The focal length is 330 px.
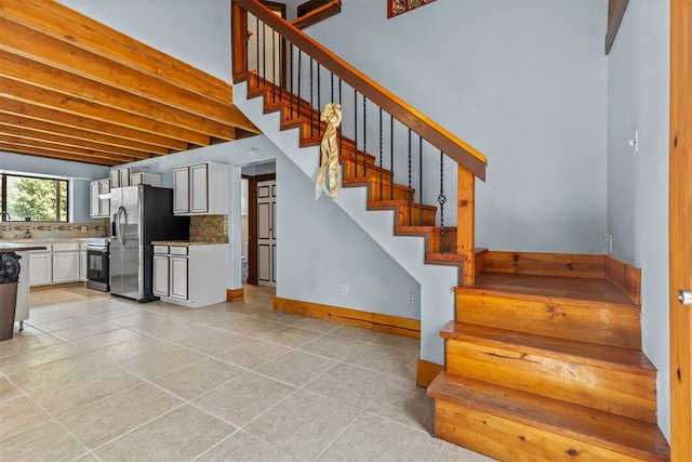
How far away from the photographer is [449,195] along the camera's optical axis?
320cm

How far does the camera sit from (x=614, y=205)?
233 centimetres

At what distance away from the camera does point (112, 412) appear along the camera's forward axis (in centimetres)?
197

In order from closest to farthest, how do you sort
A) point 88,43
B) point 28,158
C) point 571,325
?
point 571,325 → point 88,43 → point 28,158

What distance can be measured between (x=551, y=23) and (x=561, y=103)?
69 centimetres

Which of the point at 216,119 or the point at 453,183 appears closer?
the point at 453,183

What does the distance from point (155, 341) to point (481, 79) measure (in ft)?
13.0

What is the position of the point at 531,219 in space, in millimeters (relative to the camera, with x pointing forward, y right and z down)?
(2877, 1617, -104)

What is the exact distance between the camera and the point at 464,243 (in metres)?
2.13

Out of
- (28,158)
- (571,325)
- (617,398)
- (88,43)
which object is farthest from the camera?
(28,158)

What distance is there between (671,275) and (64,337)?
14.8 feet

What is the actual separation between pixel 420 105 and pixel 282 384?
2.88 meters

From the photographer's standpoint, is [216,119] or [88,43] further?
[216,119]

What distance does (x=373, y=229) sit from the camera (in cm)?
250

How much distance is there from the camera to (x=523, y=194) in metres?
2.91

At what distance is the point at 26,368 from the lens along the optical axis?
2.57 meters

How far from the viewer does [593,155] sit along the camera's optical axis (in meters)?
2.65

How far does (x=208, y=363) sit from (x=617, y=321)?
2780 millimetres

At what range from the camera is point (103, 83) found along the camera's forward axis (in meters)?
3.15

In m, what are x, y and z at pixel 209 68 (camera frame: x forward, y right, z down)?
(3.37, -1.40, -1.66)

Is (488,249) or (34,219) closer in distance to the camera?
(488,249)

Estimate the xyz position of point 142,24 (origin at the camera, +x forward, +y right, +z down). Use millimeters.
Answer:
(2838, -1753, -1776)

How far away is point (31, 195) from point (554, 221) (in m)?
8.50
